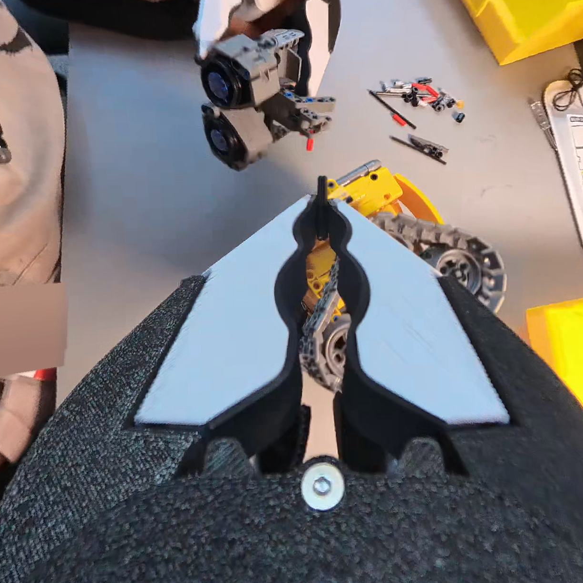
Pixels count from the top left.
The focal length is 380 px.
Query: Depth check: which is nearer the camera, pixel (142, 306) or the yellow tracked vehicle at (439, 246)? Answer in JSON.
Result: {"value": "yellow tracked vehicle at (439, 246)"}
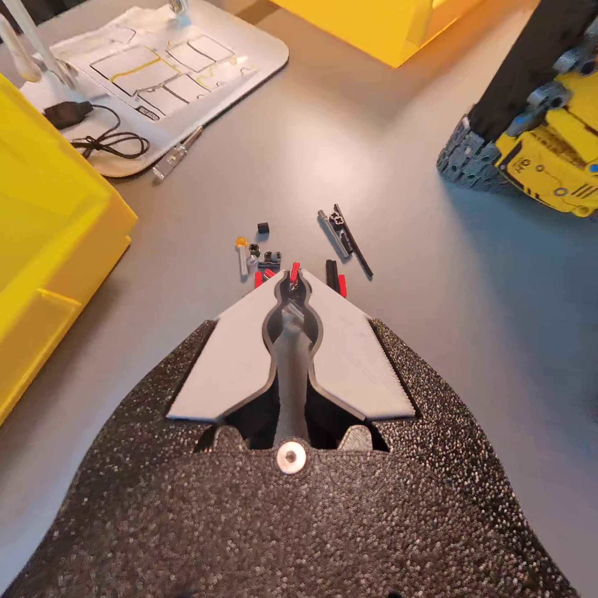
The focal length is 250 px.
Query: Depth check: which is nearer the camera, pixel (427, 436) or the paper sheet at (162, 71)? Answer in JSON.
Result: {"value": "pixel (427, 436)"}
